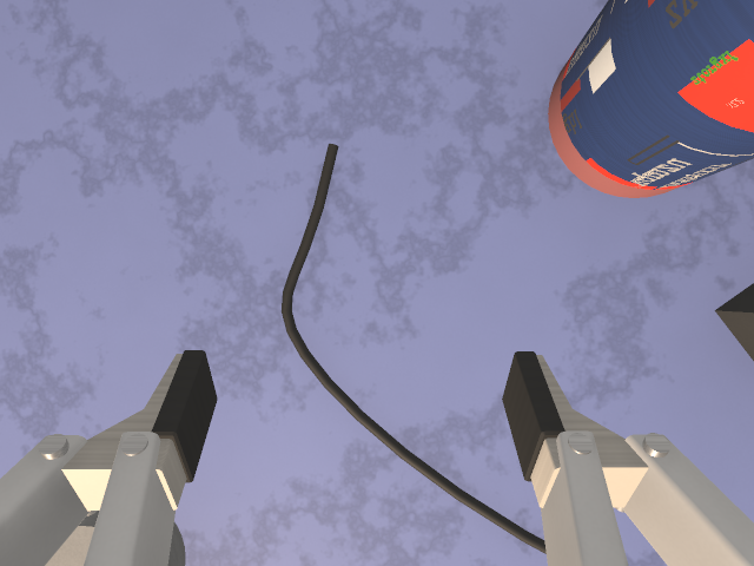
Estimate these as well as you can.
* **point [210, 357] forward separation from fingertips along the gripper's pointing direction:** 5 cm
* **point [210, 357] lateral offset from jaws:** Left by 6 cm
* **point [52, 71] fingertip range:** 18 cm
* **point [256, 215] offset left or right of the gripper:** Left by 4 cm
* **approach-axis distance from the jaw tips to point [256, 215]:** 8 cm
